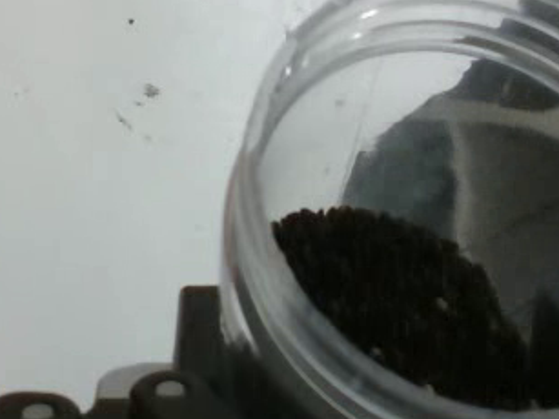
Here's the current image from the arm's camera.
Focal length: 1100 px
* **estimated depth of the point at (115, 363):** 0.433 meters
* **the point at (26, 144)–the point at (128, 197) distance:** 0.056 meters
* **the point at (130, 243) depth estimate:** 0.437 meters
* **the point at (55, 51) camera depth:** 0.402 meters
